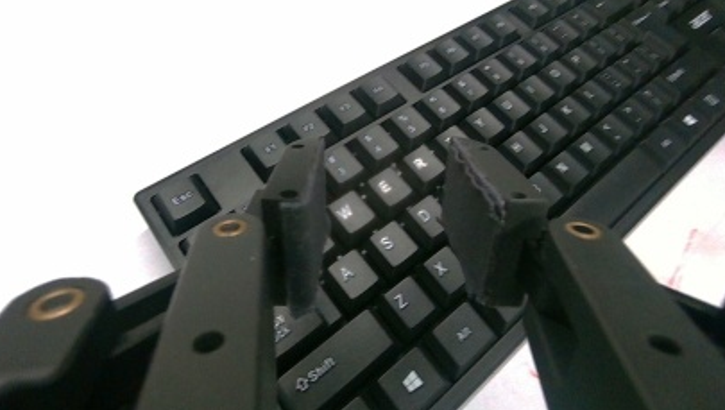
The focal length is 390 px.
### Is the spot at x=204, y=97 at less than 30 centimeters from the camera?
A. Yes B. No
A

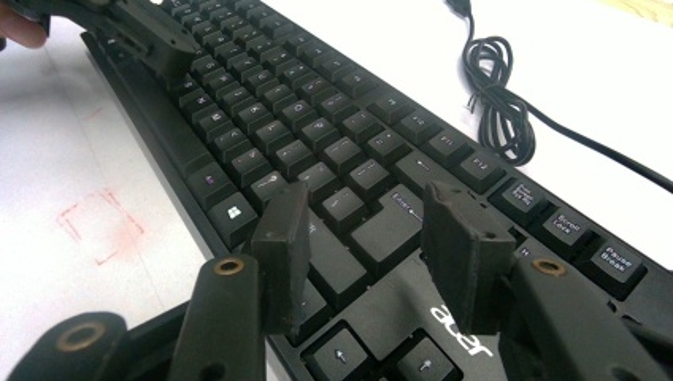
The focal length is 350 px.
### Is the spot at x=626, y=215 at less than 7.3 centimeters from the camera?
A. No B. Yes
A

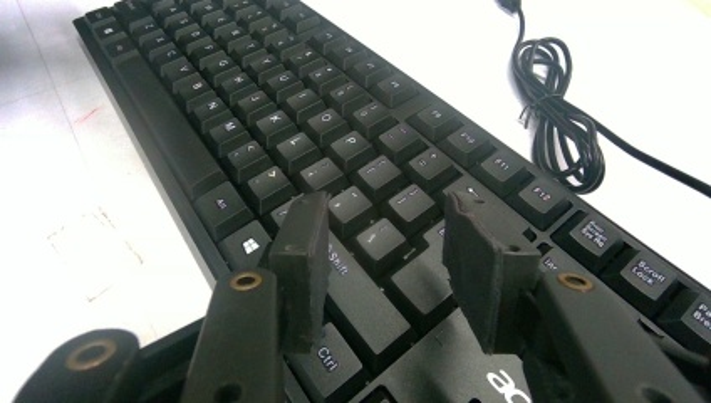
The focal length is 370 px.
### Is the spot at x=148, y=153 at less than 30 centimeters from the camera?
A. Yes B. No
A

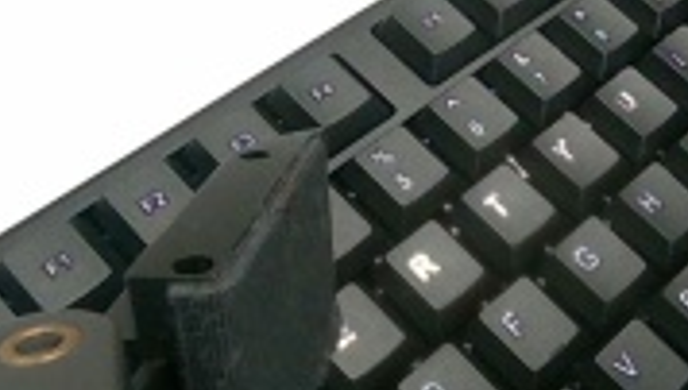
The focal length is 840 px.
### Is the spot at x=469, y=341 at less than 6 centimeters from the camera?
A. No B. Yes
A

